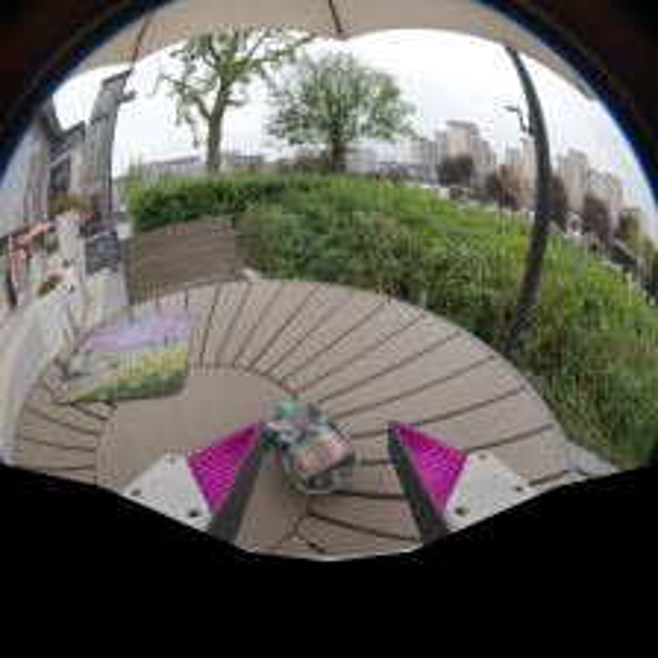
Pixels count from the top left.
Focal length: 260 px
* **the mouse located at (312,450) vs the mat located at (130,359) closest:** mouse
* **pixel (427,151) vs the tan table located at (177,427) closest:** tan table located at (177,427)
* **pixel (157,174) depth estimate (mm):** 3741
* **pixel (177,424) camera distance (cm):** 22.3
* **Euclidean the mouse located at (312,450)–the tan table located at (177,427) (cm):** 15.2
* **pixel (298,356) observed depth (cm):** 33.1
